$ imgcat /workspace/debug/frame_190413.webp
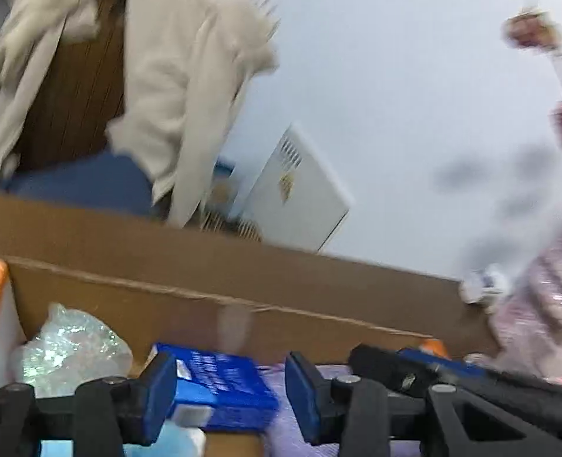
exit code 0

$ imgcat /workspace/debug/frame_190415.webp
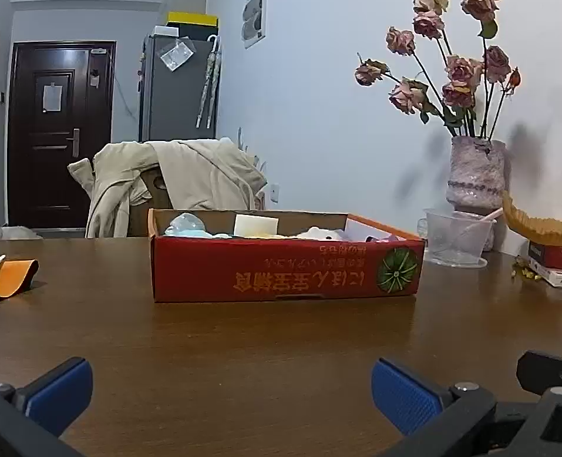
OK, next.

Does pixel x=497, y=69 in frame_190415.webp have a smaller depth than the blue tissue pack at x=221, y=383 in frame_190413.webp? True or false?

false

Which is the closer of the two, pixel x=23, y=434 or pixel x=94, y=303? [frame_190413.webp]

pixel x=23, y=434

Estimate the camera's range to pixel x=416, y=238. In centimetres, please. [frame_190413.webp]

89.8 cm

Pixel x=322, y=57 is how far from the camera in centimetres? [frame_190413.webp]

129.1 cm

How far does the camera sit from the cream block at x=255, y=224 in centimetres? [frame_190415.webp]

59.4 cm

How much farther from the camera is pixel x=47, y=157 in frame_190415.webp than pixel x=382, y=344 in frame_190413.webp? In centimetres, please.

392.3 cm

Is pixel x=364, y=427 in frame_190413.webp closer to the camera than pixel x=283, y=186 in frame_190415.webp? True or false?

true

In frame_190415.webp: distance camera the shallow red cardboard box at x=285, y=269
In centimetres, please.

47.6 cm

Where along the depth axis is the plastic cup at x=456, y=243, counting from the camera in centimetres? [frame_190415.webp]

73.0 cm

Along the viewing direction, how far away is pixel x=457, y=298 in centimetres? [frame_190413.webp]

62.8 cm

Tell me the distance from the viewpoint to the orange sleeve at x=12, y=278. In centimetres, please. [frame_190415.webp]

42.8 cm

